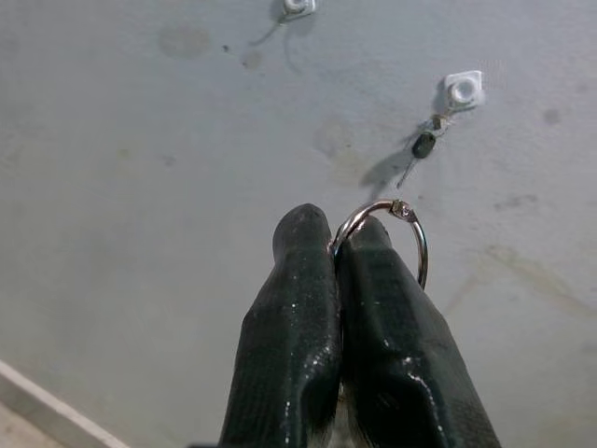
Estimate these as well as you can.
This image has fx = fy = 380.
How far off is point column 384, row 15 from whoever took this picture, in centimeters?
~48.2 centimeters
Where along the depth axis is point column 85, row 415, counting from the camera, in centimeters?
~79.0 centimeters
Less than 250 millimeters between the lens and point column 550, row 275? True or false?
False
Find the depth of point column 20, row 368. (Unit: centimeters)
~80.0 centimeters
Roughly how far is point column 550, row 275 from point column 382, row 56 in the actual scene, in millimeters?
~377 millimeters
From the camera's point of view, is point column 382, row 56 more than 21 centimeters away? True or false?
True
